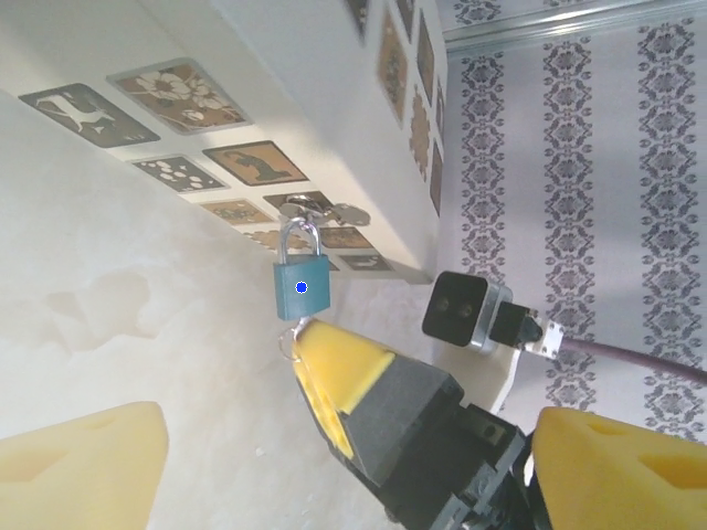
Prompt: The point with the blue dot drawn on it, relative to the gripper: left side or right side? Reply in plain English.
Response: With respect to the fingers, the point with the blue dot drawn on it is located on the left.

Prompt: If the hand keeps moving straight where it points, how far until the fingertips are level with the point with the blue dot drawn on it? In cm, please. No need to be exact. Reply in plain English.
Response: To be level with the point with the blue dot drawn on it, the gripper must still advance 9 cm.

